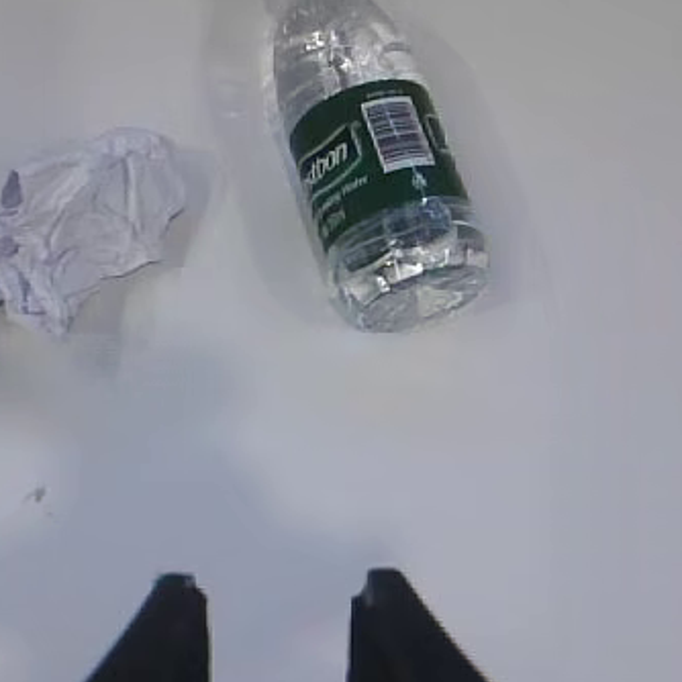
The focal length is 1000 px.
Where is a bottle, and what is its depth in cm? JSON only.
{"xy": [386, 201], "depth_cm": 37.5}
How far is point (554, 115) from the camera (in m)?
0.456
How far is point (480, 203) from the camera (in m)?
0.441
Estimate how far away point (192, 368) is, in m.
0.411
